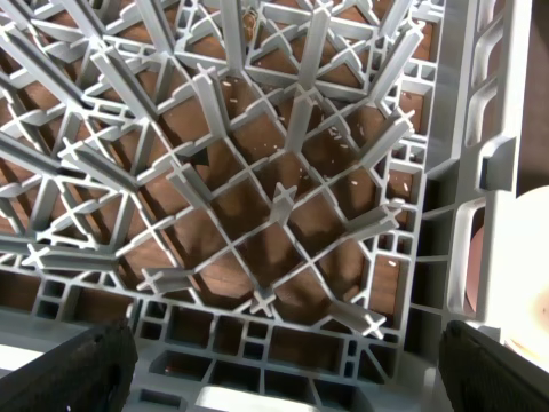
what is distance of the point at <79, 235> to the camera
25.5 cm
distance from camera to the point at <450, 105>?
24.7 cm
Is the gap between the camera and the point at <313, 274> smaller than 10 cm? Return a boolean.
False
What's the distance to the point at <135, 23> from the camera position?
28.7 cm
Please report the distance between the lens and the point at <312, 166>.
27.6 cm
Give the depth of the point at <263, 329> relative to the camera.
24.8 cm
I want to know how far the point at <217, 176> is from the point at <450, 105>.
16.8 cm
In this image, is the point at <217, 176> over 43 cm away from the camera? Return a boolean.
False
